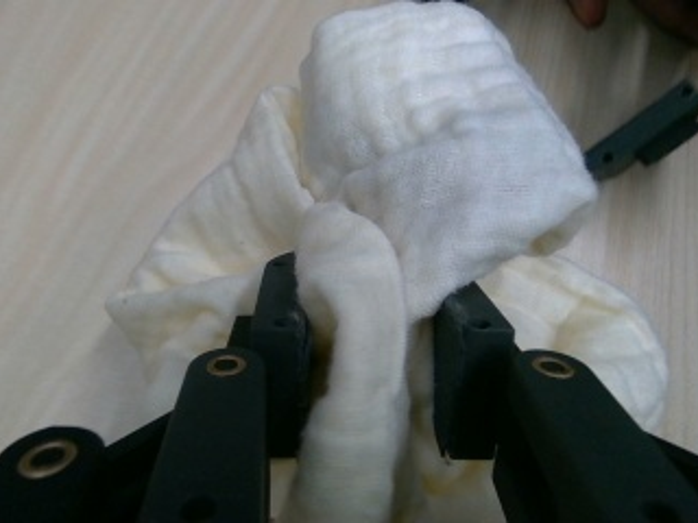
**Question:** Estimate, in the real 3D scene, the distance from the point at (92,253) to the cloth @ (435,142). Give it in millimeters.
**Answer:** 117 mm.

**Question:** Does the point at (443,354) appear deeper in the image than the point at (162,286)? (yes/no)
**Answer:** No.

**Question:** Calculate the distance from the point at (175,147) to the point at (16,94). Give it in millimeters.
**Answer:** 68 mm.

